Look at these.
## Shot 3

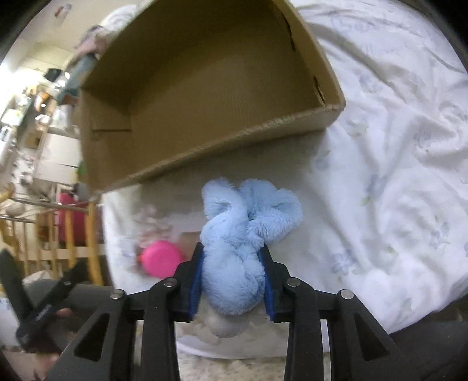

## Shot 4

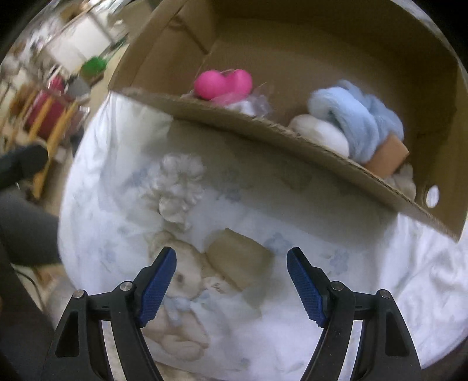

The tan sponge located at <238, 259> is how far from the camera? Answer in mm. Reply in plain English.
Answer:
Close to 132 mm.
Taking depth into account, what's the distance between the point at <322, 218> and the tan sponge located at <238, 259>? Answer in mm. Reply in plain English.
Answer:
Looks like 80 mm.
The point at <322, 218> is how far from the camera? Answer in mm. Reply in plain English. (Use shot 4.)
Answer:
143 mm, roughly.
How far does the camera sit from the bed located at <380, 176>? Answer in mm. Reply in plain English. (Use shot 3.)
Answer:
Maybe 114 mm.
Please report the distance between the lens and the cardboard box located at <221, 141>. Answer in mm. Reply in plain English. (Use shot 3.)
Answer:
95 mm, roughly.
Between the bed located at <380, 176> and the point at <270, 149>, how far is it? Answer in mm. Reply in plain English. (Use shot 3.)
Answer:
Approximately 110 mm.
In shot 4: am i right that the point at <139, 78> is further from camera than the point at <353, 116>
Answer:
Yes
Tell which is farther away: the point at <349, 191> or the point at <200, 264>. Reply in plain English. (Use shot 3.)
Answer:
The point at <349, 191> is the more distant one.
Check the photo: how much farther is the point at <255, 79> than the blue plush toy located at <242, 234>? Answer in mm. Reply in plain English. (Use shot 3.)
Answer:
Looks like 48 mm.
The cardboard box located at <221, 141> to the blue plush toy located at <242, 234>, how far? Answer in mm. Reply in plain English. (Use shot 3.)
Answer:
About 59 mm apart.
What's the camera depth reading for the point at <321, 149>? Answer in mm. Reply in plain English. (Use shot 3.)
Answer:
148 mm from the camera.
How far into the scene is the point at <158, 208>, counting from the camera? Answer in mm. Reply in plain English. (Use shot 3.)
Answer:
The point at <158, 208> sits about 237 mm away.
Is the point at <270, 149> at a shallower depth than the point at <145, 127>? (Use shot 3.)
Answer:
Yes
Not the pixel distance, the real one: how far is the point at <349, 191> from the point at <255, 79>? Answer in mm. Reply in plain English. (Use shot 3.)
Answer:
148 mm or so.
